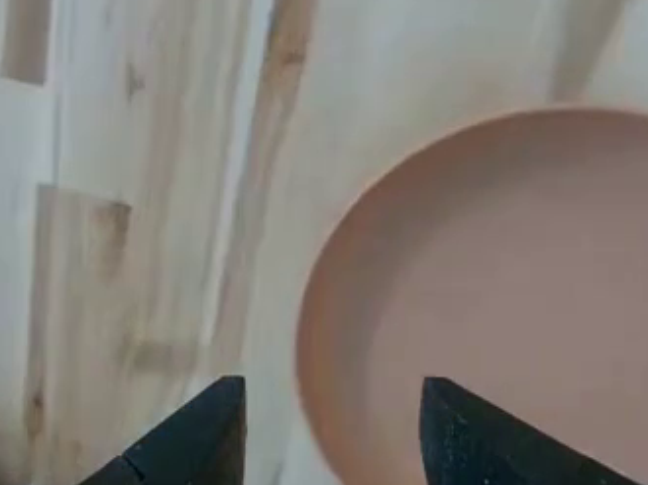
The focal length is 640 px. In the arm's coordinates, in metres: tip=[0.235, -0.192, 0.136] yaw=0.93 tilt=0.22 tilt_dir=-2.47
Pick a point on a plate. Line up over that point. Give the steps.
Plate: at (574, 321)
Spot straight below the gripper: (389, 243)
Error right in the picture: about 0.070 m
Error up in the picture: about -0.027 m
Picture right, in the arm's axes = (cos(yaw), sin(yaw)) = (cos(0.93), sin(0.93)) = (0.598, 0.802)
Picture up, in the arm's axes = (-sin(yaw), cos(yaw)) = (-0.802, 0.598)
Move = error right * picture right + error up * picture up = 0.070 * (0.598, 0.802) + (-0.027) * (-0.802, 0.598) = (0.064, 0.040) m
Goal = tip + move = (0.235, -0.192) + (0.064, 0.040) = (0.299, -0.152) m
Length of the move = sqrt(0.064^2 + 0.040^2) = 0.075 m
Lined up before the move (within 0.02 m)? 0.075 >= 0.02, so no
